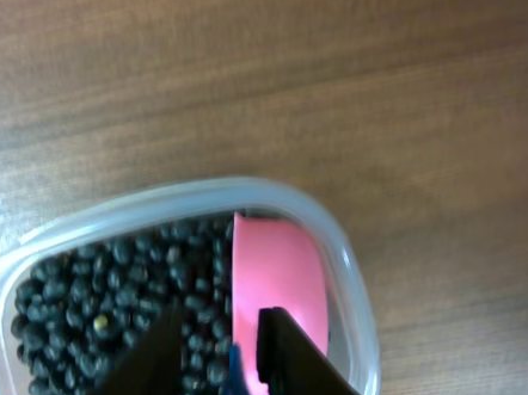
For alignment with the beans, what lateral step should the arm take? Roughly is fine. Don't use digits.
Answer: Five centimetres left.
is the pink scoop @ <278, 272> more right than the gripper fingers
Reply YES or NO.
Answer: YES.
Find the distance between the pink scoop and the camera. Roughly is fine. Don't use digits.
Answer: Fifteen centimetres.
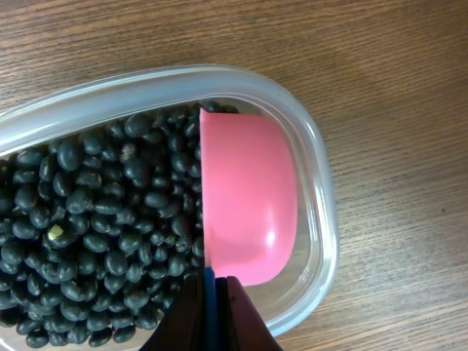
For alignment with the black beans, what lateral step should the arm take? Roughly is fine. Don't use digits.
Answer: Six centimetres left.
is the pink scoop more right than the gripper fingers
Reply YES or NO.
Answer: YES.
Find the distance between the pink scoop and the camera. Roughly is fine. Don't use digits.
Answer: Eleven centimetres.
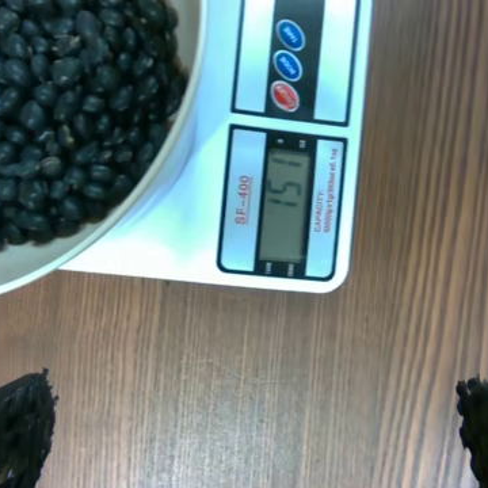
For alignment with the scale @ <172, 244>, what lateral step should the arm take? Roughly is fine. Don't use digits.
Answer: Four centimetres left.
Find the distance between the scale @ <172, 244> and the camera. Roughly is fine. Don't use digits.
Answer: Twenty centimetres.
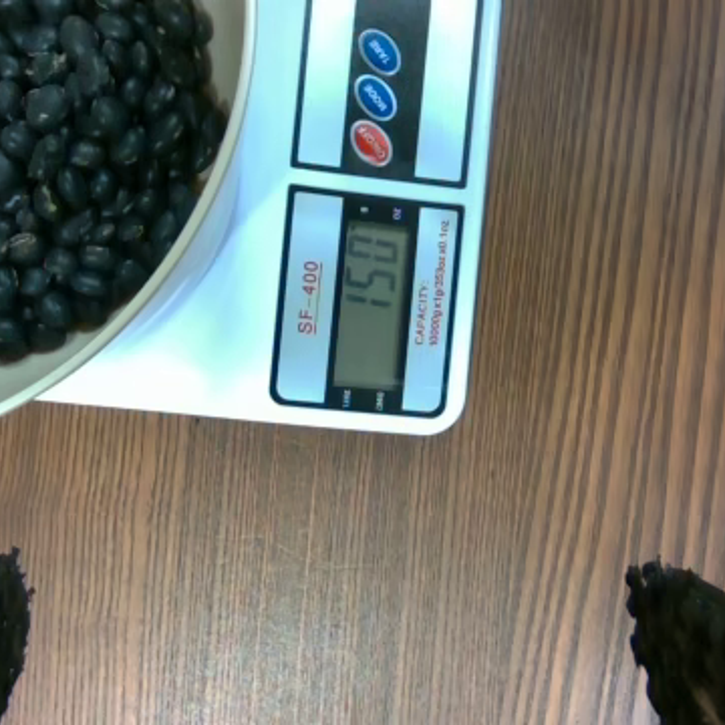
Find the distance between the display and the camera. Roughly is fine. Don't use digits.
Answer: Twenty centimetres.
